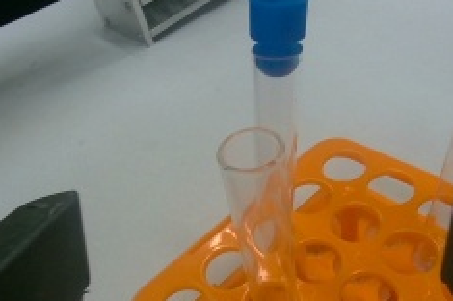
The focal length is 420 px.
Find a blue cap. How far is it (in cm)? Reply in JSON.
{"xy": [278, 4], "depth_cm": 10.5}
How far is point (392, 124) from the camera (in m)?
0.260
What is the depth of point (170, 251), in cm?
22.9
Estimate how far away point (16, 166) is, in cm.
31.6
